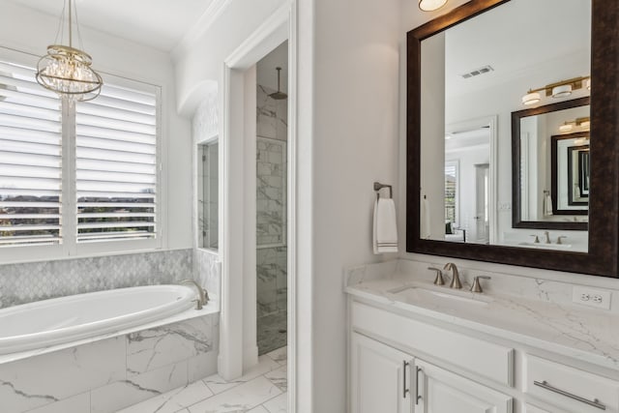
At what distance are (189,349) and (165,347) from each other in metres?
0.19

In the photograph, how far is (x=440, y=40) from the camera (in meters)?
1.86

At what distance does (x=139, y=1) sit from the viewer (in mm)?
2520

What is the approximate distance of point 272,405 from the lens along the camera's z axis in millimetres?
2125

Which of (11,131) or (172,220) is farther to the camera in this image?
(172,220)

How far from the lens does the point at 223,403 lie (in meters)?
2.15

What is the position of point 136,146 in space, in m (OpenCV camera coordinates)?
(-1.76, -0.61, 3.18)

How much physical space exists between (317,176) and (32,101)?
272 cm

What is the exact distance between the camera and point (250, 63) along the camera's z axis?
2.37m

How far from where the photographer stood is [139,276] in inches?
124

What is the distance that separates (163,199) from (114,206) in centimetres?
46

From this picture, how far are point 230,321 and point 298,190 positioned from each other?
1393mm

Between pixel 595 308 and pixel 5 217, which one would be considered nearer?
pixel 595 308

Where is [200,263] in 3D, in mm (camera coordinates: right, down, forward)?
(-1154, 605, 3295)

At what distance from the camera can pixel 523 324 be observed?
3.91ft

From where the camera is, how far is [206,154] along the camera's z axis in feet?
11.0

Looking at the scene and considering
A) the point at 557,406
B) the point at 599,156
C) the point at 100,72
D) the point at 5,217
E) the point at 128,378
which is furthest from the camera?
the point at 100,72

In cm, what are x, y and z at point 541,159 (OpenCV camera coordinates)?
(113, -23, 151)

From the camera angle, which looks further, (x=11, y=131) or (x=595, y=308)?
(x=11, y=131)

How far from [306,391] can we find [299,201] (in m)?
1.02

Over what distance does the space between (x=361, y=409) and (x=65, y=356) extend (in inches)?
70.5

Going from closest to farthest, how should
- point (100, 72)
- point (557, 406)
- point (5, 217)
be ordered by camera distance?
point (557, 406) → point (5, 217) → point (100, 72)

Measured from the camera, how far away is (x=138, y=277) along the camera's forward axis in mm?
3141
